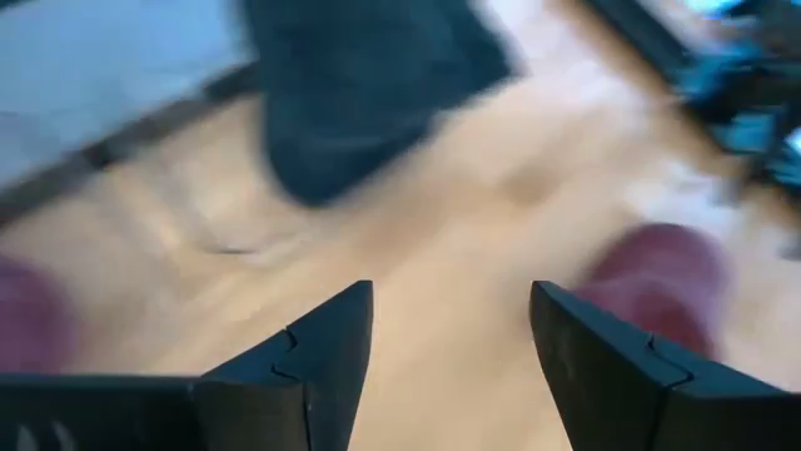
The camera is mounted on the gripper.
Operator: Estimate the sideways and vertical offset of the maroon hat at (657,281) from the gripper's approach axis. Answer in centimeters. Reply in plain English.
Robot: To center the maroon hat at (657,281) on the tool axis, the gripper moves 22.9 centimeters to the right and 12.1 centimeters down.
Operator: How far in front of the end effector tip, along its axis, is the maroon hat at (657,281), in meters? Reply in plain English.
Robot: In the gripper's forward direction, the gap from the tips to the maroon hat at (657,281) measures 0.247 meters.
